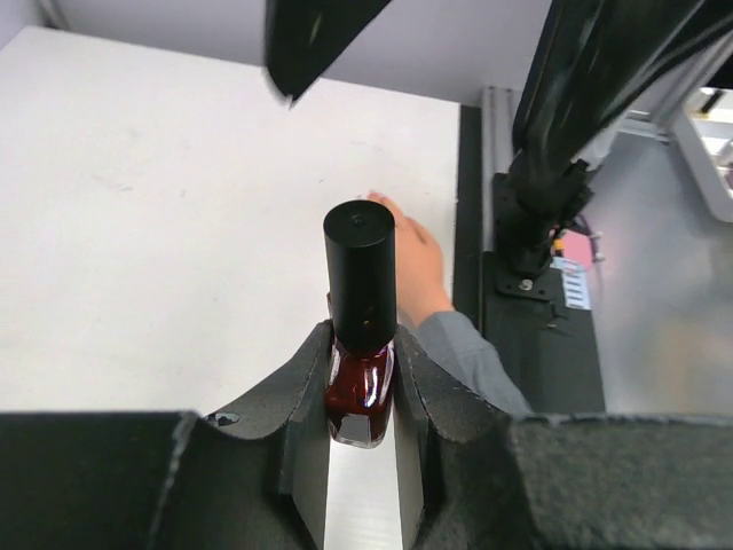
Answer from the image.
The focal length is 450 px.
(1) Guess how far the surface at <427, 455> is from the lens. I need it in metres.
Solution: roughly 0.062 m
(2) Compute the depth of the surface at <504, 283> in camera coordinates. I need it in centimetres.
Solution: roughly 53.0 cm
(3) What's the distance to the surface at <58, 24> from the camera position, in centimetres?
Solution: roughly 72.8 cm
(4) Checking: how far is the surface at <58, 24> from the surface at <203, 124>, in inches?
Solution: roughly 14.0 in
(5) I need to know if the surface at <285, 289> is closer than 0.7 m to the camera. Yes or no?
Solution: yes
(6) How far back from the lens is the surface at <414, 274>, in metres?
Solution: roughly 0.487 m
